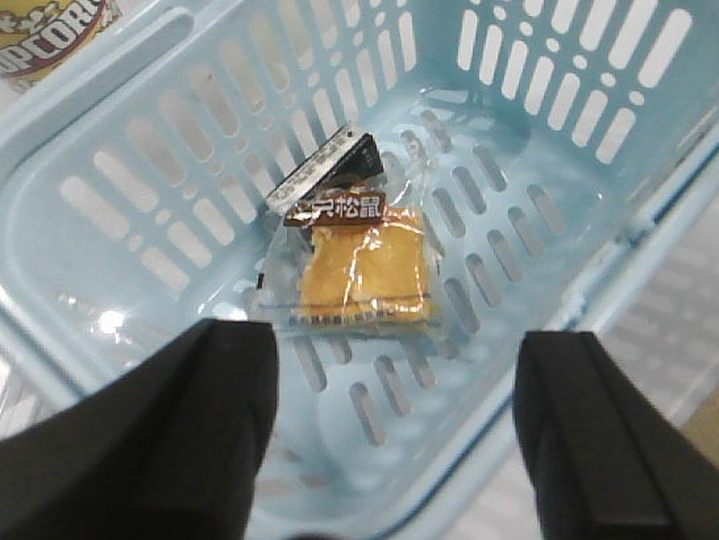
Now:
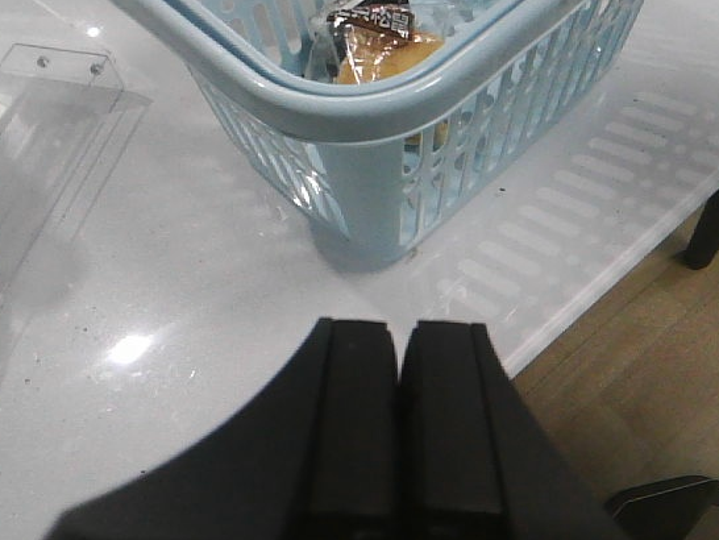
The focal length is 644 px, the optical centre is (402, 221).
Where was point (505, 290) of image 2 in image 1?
[508, 517]
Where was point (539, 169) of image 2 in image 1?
hidden
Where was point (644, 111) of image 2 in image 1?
hidden
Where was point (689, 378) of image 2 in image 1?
hidden
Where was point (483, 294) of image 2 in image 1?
[485, 524]
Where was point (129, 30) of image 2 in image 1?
hidden
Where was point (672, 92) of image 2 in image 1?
hidden
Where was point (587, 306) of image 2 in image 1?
hidden
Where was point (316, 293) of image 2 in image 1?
hidden
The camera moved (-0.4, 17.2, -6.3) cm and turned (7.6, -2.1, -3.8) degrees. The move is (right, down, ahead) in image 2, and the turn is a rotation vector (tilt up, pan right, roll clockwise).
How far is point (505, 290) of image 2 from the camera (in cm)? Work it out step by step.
Match in image 1: (508, 517)
Lens distortion: small
Corrected for the turn = (508, 517) rotated by (-7.6, 2.1, 3.8) degrees = (517, 638)
Parallax in y = 638 - 290 = 348 px
Pixels from centre = 638 - 221 = 417 px
Depth = (focal length · move down - pixels from centre · move ahead) / parallax = (644 · 17.2 - 417 · (-6.3)) / 348 = (11076.8 - (-2627.1)) / 348 = 13703.9 / 348 = 39.4 cm
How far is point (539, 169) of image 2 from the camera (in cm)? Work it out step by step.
Match in image 1: hidden, so can't triangulate
Depth ≈ 44.2 cm
